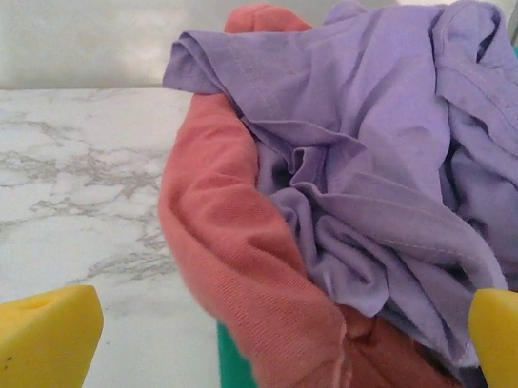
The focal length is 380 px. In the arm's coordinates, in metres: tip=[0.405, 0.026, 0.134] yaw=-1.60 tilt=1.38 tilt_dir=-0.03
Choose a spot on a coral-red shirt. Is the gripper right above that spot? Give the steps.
Coral-red shirt: at (231, 255)
Spot straight below the gripper: (285, 331)
Error right in the picture ≈ -0.017 m
Error up in the picture ≈ 0.023 m
Picture right, in the arm's axes = (cos(yaw), sin(yaw)) = (cos(-1.60), sin(-1.60)) = (-0.029, -1.000)
Picture up, in the arm's axes = (-sin(yaw), cos(yaw)) = (1.000, -0.029)
Move = error right × picture right + error up × picture up = -0.017 × (-0.029, -1.000) + 0.023 × (1.000, -0.029) = (0.023, 0.016) m
New position = tip + move = (0.405, 0.026) + (0.023, 0.016) = (0.428, 0.042) m
Length of the move = √(0.023² + 0.016²) = 0.028 m
Lined up (within 0.02 m)? 0.028 ≥ 0.02, so no
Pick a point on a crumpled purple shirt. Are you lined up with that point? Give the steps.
Crumpled purple shirt: at (398, 150)
Spot straight below the gripper: (285, 331)
Error right in the picture ≈ 0.055 m
Error up in the picture ≈ 0.099 m
Picture right, in the arm's axes = (cos(yaw), sin(yaw)) = (cos(-1.60), sin(-1.60)) = (-0.029, -1.000)
Picture up, in the arm's axes = (-sin(yaw), cos(yaw)) = (1.000, -0.029)
Move = error right × picture right + error up × picture up = 0.055 × (-0.029, -1.000) + 0.099 × (1.000, -0.029) = (0.097, -0.058) m
New position = tip + move = (0.405, 0.026) + (0.097, -0.058) = (0.502, -0.032) m
Length of the move = √(0.097² + (-0.058)²) = 0.113 m
Lined up (within 0.02 m)? 0.113 ≥ 0.02, so no
